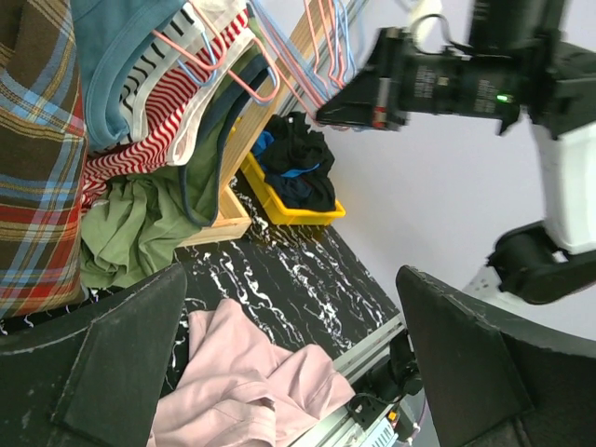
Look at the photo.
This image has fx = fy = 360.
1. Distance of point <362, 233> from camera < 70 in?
yes
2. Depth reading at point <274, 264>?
31.2 in
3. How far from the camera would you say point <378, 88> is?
14.7 in
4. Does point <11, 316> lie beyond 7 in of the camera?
yes
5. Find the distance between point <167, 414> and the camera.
17.6 in
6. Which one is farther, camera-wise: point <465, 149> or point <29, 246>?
point <465, 149>
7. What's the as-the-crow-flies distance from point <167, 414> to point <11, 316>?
8.3 in
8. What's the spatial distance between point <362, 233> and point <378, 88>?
26.6 in
